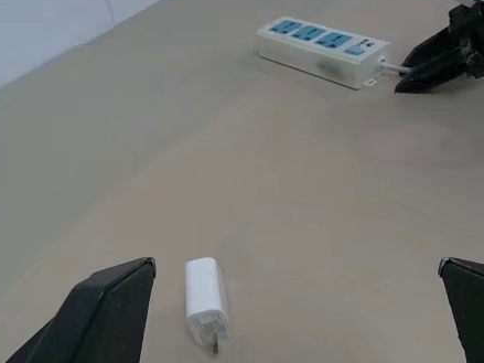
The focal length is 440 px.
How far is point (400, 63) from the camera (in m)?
0.481
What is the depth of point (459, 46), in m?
0.404
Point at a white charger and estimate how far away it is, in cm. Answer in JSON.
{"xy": [206, 300], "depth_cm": 26.8}
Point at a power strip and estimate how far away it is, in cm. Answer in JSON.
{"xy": [346, 57], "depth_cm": 46.0}
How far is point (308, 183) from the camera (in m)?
0.380
